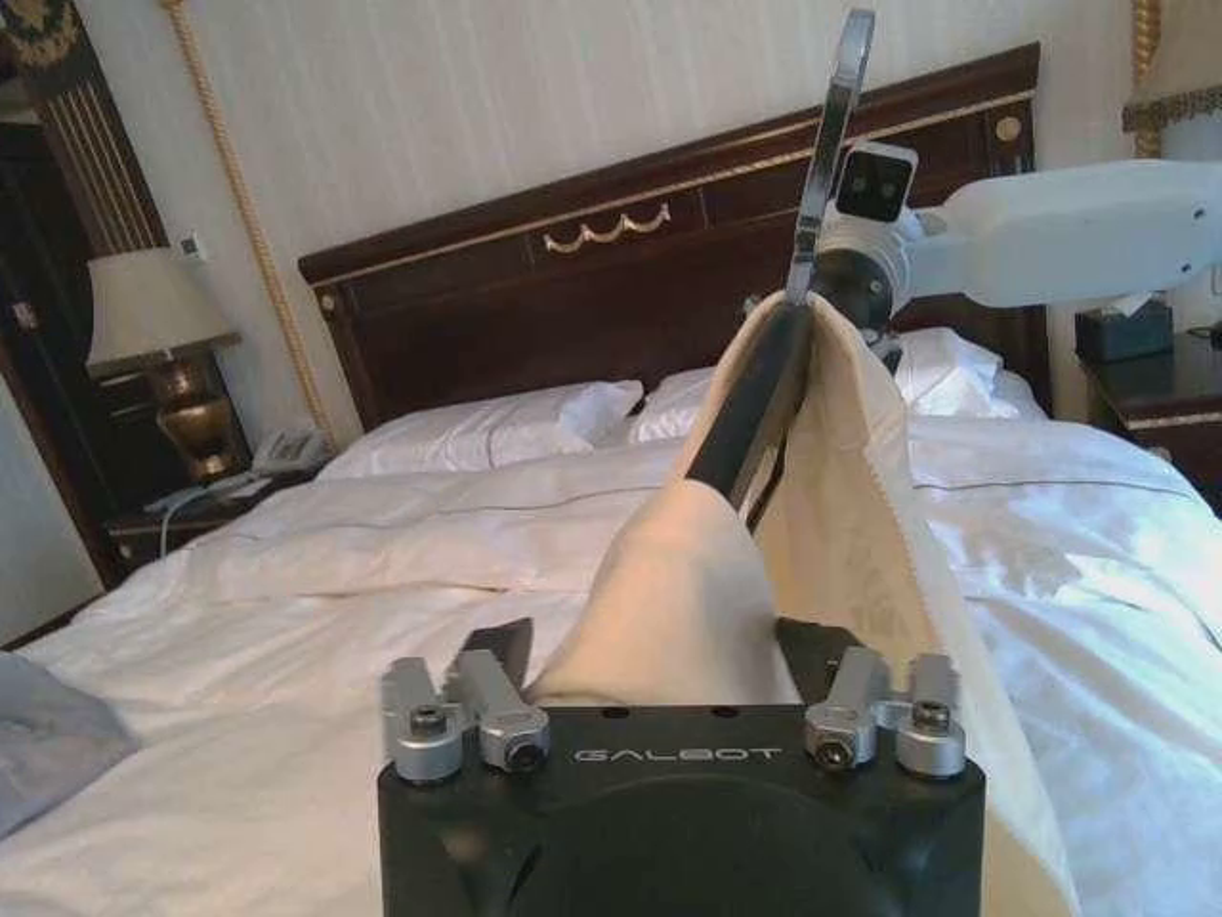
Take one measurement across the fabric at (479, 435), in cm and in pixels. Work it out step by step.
Actual size ≈ 80.4 cm
Endpoints: (332, 460), (630, 410)
Apparent size = √((630 - 332)² + (460 - 410)²) = 302 px
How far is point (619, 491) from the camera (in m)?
1.138
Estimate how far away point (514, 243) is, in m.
2.026
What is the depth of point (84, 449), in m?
3.224
